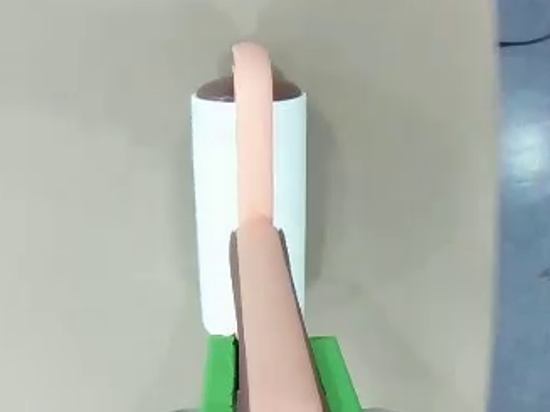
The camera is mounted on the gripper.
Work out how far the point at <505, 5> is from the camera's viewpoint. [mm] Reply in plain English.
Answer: I'd estimate 1036 mm.
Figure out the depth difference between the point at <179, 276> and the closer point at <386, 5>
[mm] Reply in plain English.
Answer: Something like 48 mm.
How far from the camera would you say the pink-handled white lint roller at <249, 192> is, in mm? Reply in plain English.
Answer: I'd estimate 190 mm.
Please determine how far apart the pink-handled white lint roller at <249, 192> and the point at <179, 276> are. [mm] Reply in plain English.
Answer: Somewhere around 119 mm.
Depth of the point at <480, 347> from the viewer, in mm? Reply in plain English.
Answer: I'd estimate 295 mm.
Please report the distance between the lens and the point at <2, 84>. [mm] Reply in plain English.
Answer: Approximately 271 mm.
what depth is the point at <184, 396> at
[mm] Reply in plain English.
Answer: The camera is 319 mm from the point at <184, 396>.
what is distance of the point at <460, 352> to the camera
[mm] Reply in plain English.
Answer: Around 298 mm.
